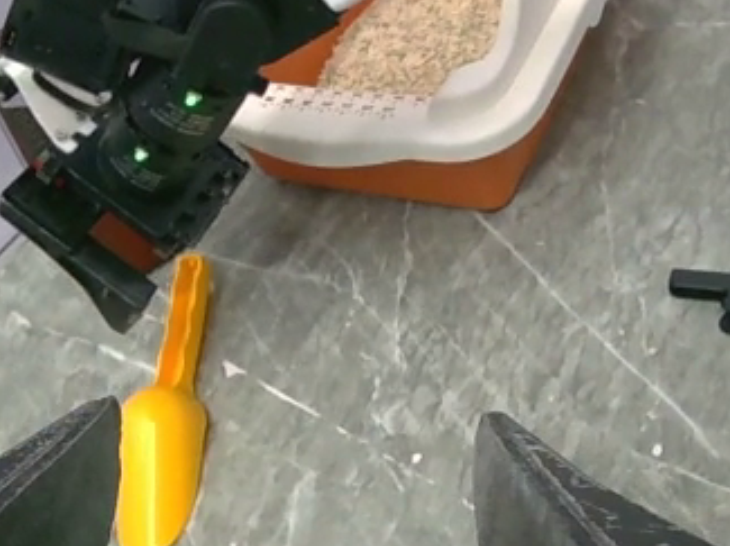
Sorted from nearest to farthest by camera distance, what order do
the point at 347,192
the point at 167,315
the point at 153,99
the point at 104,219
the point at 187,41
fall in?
the point at 187,41 < the point at 153,99 < the point at 104,219 < the point at 167,315 < the point at 347,192

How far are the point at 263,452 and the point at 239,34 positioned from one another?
0.291 metres

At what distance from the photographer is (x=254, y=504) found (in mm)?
559

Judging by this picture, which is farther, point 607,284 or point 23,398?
point 23,398

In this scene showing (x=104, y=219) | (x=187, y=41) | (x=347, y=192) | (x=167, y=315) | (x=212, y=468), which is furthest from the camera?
(x=347, y=192)

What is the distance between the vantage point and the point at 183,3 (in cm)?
40.4

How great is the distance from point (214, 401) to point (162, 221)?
0.546 ft

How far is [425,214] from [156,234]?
0.780 ft

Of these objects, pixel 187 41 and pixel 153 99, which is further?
pixel 153 99

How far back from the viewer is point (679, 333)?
549 millimetres

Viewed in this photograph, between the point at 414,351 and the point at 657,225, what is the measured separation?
0.185 metres

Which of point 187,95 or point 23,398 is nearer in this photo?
point 187,95

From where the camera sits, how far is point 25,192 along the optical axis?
0.488 meters

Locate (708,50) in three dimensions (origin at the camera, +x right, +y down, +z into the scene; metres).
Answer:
(0.264, -0.170, 0.694)

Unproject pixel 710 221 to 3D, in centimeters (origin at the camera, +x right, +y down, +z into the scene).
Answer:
(23.0, -3.4, 59.4)

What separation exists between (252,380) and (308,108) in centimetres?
19.4

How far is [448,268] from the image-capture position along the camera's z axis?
633mm

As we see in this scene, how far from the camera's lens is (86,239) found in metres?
0.502

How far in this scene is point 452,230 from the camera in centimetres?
65.5

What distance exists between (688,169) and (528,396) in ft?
0.680

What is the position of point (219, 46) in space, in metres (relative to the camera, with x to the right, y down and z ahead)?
(-0.067, -0.103, 0.405)

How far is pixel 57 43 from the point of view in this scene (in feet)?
1.369

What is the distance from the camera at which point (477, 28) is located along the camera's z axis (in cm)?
77.0
